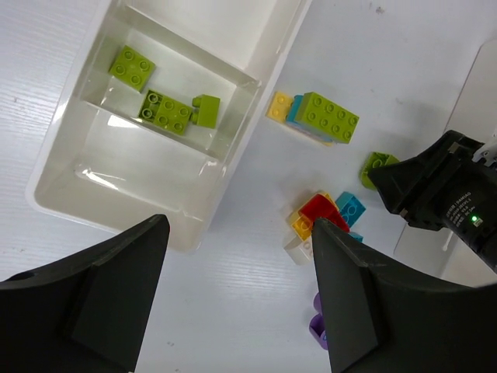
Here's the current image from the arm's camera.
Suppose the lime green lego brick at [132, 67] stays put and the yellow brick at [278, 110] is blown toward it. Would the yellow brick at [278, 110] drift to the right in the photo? no
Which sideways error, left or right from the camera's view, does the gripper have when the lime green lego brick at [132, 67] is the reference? right
